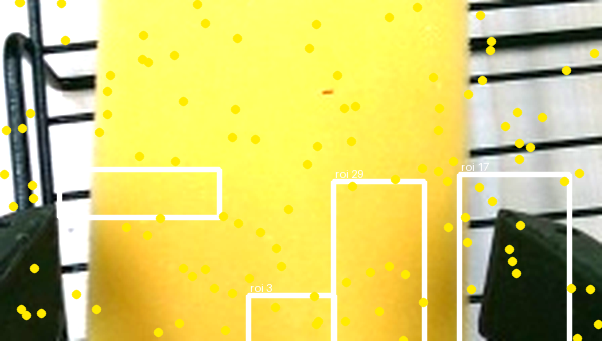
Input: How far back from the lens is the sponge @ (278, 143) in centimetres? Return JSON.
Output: {"estimate_cm": 10.7}
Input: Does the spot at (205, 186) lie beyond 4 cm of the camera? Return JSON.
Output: {"estimate": true}
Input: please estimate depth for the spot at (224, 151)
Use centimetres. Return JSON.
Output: {"estimate_cm": 10.5}
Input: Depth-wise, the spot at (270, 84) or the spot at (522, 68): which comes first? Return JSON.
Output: {"estimate": "spot at (270, 84)"}
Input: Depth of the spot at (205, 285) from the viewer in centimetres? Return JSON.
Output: {"estimate_cm": 10.2}
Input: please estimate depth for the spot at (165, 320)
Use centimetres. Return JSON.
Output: {"estimate_cm": 10.0}
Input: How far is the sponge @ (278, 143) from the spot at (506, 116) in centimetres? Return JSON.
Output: {"estimate_cm": 10.7}
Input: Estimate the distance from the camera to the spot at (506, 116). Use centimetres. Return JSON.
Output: {"estimate_cm": 19.1}
